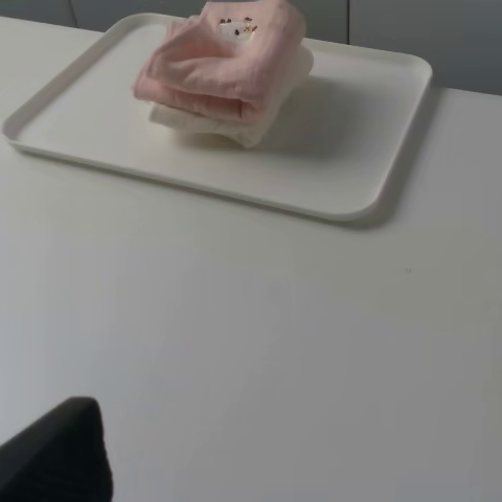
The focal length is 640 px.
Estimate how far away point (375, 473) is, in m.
0.380
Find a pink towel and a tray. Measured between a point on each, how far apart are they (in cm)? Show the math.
Pink towel: pixel (201, 73), depth ≈ 55.4 cm
Tray: pixel (324, 162), depth ≈ 57.1 cm
Difference in the image plane ≈ 13.0 cm
Depth difference = 57.1 - 55.4 = 1.7 cm
Distance = sqrt(difference in the image plane^2 + depth difference^2) = sqrt(13.0^2 + 1.7^2) = 13.1 cm
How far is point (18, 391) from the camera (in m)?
0.417
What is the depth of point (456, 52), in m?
0.740
